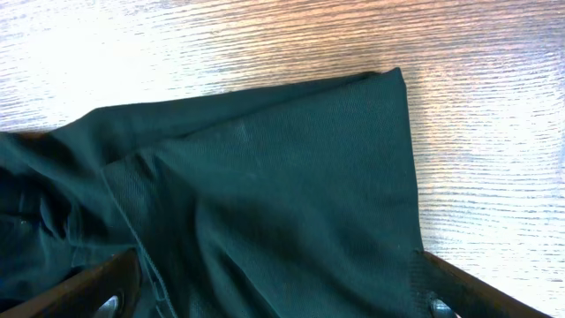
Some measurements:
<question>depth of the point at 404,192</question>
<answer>I'd estimate 164 mm.</answer>
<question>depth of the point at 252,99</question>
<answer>I'd estimate 169 mm.</answer>
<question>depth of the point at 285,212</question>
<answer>I'd estimate 180 mm.</answer>
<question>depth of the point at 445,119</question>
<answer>I'd estimate 155 mm.</answer>
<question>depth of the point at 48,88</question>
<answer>I'd estimate 192 mm.</answer>
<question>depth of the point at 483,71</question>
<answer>I'd estimate 147 mm.</answer>
